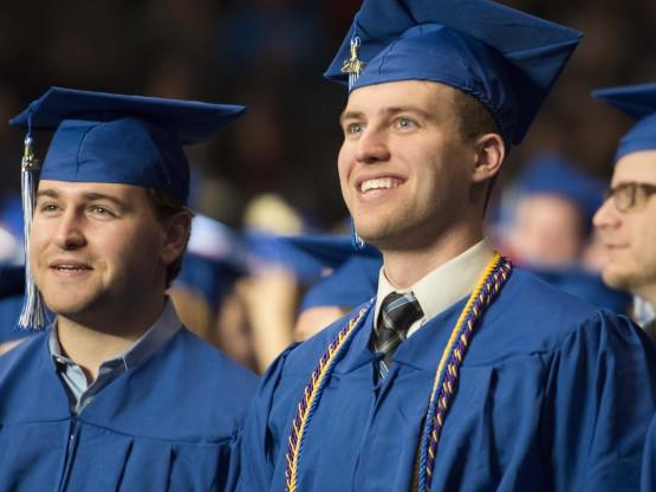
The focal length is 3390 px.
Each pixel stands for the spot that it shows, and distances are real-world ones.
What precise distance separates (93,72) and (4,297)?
11686 millimetres

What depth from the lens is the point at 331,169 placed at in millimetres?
20140

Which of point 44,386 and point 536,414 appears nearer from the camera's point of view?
point 536,414

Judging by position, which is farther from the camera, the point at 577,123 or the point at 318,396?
the point at 577,123

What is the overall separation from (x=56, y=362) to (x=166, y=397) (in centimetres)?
29

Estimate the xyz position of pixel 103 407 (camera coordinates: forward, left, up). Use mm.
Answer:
(6868, 454, -326)

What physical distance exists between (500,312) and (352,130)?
0.52 m

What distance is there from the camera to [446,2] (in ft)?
21.0

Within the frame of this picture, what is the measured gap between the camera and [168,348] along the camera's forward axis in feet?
23.3

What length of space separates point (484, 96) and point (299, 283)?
22.6 ft

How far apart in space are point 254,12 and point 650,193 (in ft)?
42.1

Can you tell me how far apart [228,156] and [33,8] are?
2.79 metres

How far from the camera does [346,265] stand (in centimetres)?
863

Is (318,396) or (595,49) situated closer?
(318,396)

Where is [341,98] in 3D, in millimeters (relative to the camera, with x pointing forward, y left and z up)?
(20761, -80, 901)

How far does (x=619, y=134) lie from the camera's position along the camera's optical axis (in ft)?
59.0

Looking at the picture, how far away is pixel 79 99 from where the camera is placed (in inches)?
282

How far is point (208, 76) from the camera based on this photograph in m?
20.2

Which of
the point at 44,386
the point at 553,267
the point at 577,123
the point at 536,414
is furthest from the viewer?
the point at 577,123

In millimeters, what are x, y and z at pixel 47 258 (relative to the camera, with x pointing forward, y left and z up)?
(6915, 570, -25)

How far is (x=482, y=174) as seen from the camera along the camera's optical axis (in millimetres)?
6308

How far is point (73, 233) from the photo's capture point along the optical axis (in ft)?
22.7

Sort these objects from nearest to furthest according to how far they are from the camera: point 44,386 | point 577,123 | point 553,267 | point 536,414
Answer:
point 536,414, point 44,386, point 553,267, point 577,123
